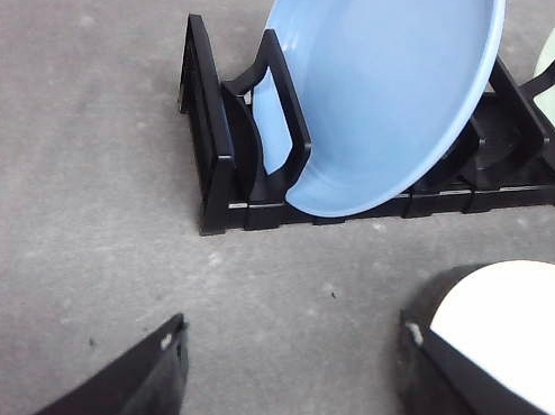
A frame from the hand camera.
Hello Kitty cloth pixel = not visible
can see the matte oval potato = false
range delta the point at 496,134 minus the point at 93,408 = 0.34 metres
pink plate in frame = false
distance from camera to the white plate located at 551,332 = 0.35 metres
